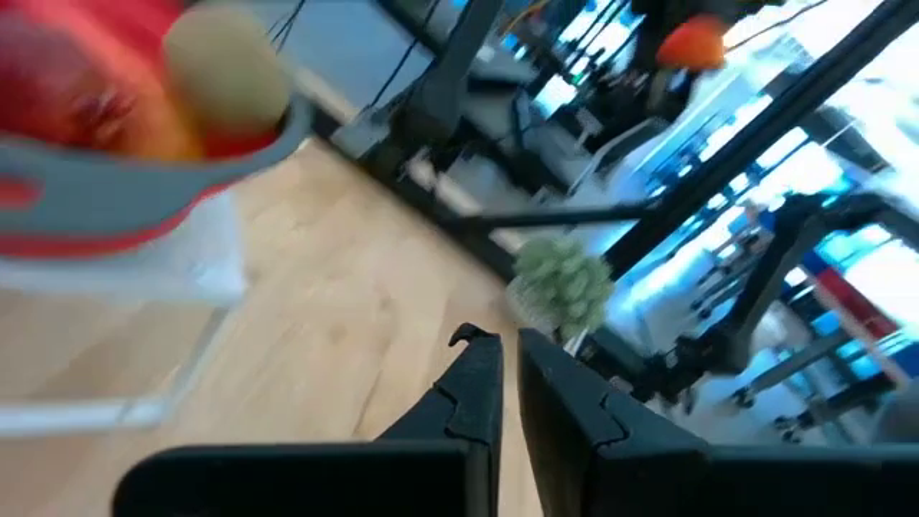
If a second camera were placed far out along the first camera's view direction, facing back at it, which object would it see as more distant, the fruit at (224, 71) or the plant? the fruit
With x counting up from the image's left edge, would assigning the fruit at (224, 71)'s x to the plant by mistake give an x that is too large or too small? too small
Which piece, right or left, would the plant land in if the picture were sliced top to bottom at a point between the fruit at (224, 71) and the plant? right
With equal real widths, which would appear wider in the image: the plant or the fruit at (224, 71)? the fruit
